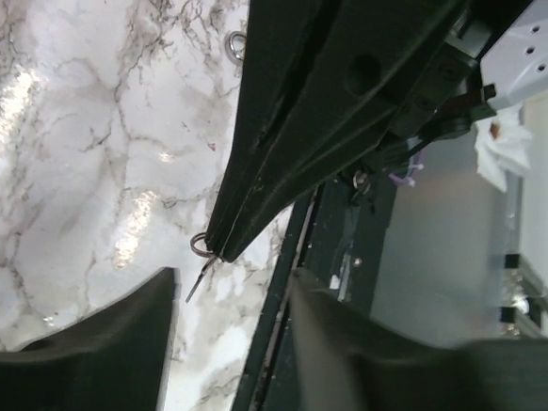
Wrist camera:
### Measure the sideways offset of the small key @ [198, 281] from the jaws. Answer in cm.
left: 3.6

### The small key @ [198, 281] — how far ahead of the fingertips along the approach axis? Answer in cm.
8.2

